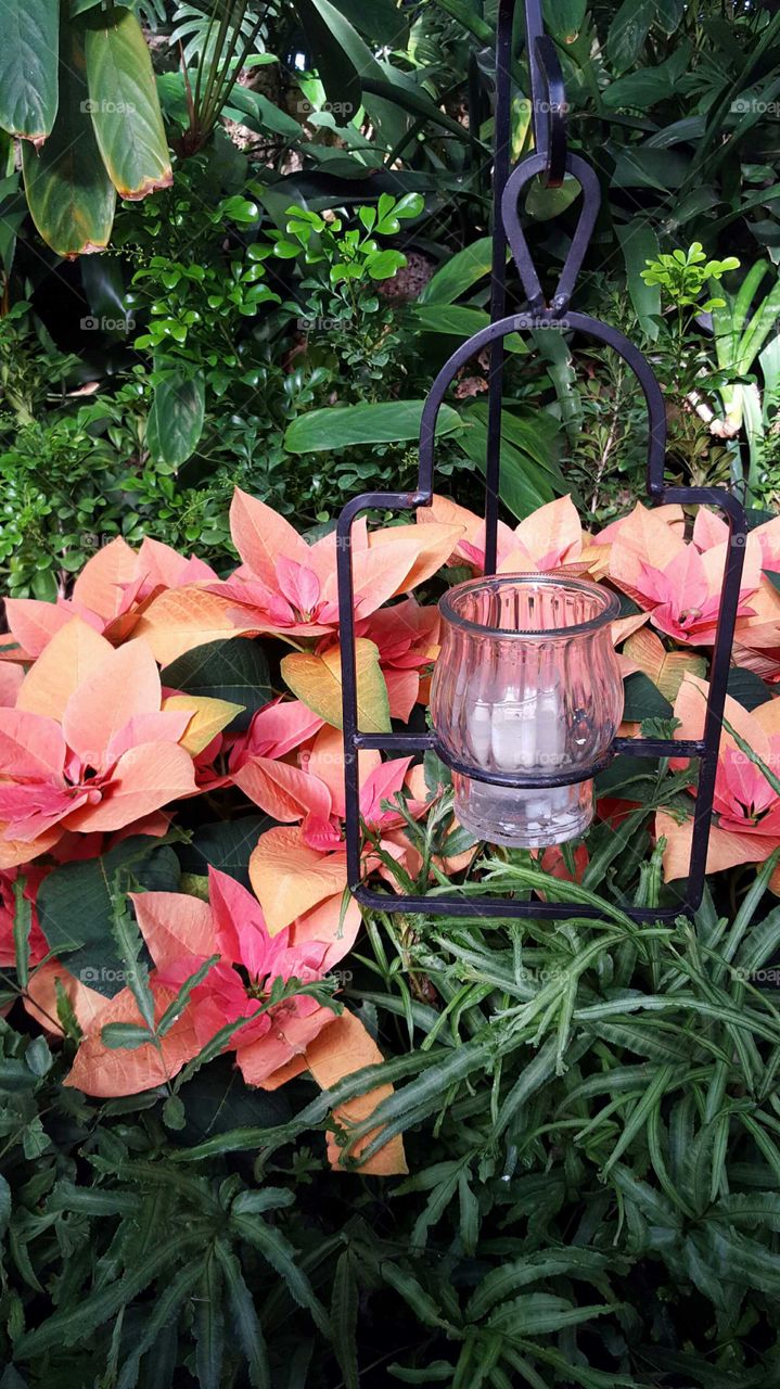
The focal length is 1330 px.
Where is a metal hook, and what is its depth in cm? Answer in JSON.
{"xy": [551, 113], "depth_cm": 45.6}
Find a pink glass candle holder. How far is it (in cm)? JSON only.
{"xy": [525, 704], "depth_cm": 50.4}
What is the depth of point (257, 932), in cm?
57.5
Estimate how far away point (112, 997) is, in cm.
57.4
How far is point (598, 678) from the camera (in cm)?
50.6
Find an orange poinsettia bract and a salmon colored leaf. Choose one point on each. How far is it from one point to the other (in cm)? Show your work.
Orange poinsettia bract: at (233, 998), depth ≈ 56.3 cm
Salmon colored leaf: at (341, 1065), depth ≈ 56.5 cm
Offset across the image ≈ 5.3 cm
Depth offset = 56.5 - 56.3 = 0.2 cm
Straight-line distance = sqrt(offset across the image^2 + depth offset^2) = sqrt(5.3^2 + 0.2^2) = 5.3 cm
